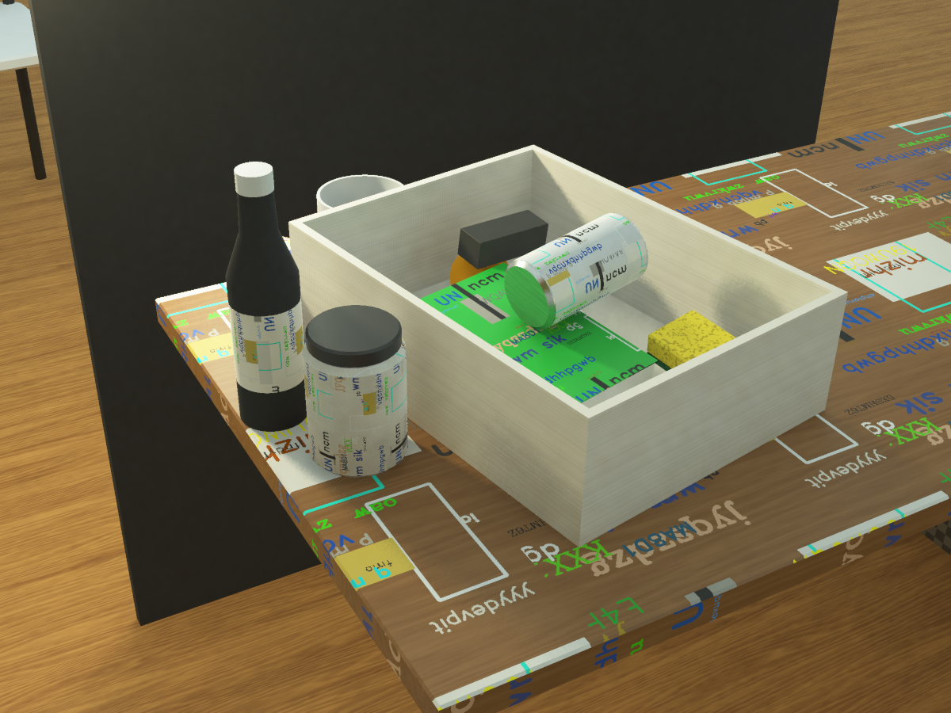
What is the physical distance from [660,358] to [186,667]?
1046 millimetres

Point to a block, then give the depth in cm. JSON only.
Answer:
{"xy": [502, 238], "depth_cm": 120.2}

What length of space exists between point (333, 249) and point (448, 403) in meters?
0.182

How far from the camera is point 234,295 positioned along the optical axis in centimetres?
102.2

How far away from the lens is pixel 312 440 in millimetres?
1029

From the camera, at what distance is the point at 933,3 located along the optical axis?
4742mm

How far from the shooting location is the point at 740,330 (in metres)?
1.161

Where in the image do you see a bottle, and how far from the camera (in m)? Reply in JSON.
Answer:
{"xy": [265, 309], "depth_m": 1.021}

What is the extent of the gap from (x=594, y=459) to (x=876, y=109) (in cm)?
319.2

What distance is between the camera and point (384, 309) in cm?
107.3

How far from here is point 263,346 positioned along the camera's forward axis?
1.039 meters

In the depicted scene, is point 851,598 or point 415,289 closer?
point 415,289

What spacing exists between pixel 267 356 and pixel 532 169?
1.348 ft

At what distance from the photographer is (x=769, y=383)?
3.411 ft

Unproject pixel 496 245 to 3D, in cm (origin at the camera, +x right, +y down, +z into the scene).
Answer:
(2.0, -10.5, 120.2)

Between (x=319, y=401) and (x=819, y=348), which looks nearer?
(x=319, y=401)

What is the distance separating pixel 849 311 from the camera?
4.181ft

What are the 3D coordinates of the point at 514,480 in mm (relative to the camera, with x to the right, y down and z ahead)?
(31, 99, 1001)

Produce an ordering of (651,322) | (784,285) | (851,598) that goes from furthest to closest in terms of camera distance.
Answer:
(851,598)
(651,322)
(784,285)
